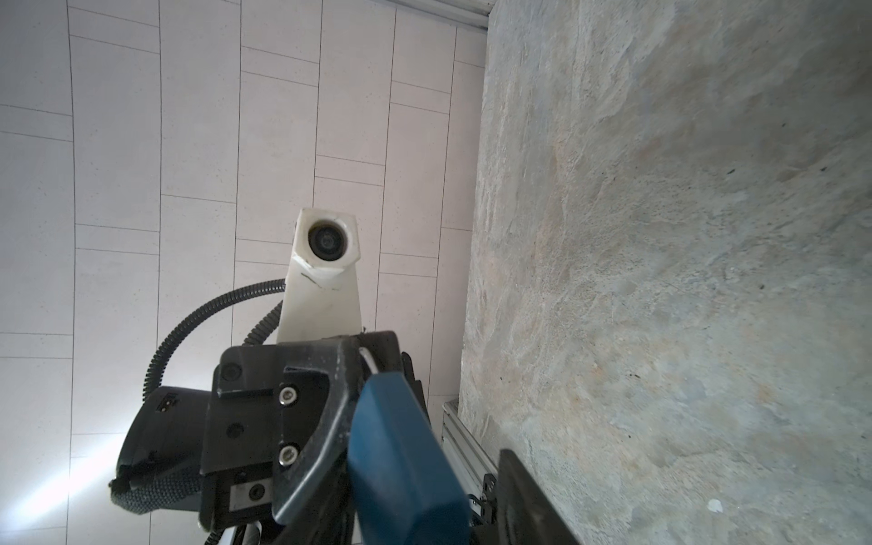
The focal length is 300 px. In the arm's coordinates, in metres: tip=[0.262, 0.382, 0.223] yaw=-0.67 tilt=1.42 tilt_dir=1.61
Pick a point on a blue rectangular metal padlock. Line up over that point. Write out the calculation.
Blue rectangular metal padlock: at (401, 453)
Going straight down, the gripper lands at: (859, 454)
Offset right in the image ≈ 0.038 m (measured in the arm's xy plane; from this camera angle, the point appears left of the landing spot)
Offset up in the image ≈ 0.007 m
Image right, in the arm's axes = (cos(yaw), sin(yaw)) = (cos(-0.67), sin(-0.67)) = (0.784, -0.621)
Image up, in the arm's axes = (-sin(yaw), cos(yaw)) = (0.621, 0.784)
Move = offset right × image right + offset up × image up = 0.038 × (0.784, -0.621) + 0.007 × (0.621, 0.784) = (0.034, -0.018) m
Target = tip + move = (0.262, 0.382) + (0.034, -0.018) = (0.296, 0.364) m
Distance to move = √(0.034² + (-0.018)²) = 0.038 m
Lined up before the move (within 0.02 m)? 0.038 ≥ 0.02, so no
